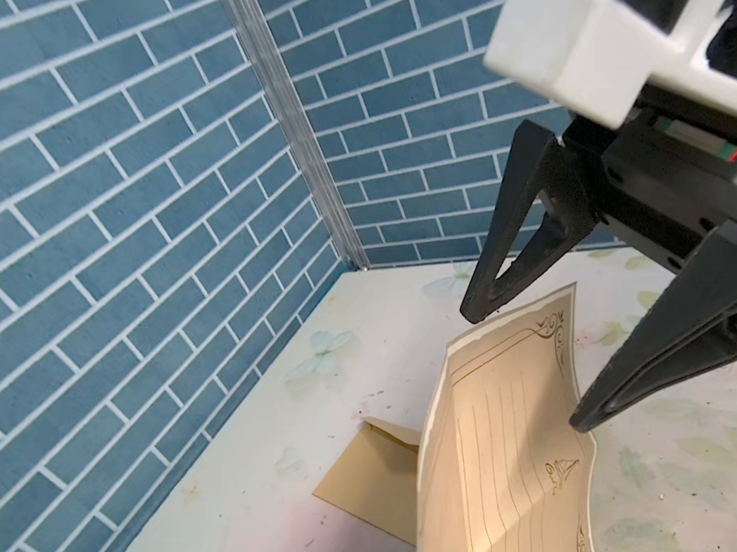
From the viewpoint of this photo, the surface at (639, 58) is 12 centimetres away.
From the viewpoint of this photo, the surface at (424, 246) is 88 centimetres away.
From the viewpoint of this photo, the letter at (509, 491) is 21 centimetres away.
